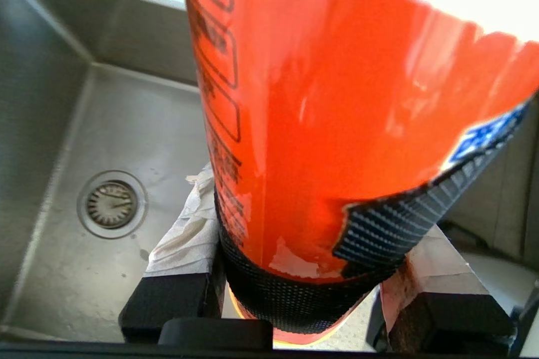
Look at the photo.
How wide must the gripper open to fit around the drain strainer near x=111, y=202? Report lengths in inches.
4 in or so.
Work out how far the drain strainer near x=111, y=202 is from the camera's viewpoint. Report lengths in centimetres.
Close to 55 cm.
